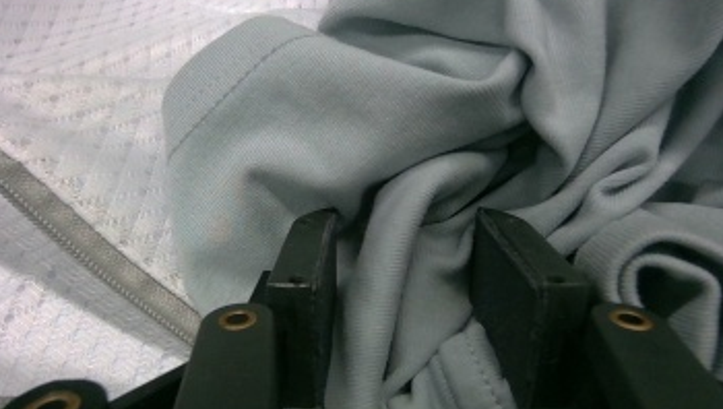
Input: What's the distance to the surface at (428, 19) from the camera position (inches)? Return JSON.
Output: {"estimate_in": 3.7}
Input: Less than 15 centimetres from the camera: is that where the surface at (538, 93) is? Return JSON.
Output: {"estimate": true}
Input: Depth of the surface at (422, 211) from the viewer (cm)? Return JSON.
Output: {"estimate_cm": 9.2}
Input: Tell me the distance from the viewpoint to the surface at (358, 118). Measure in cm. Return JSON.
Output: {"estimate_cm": 9.3}
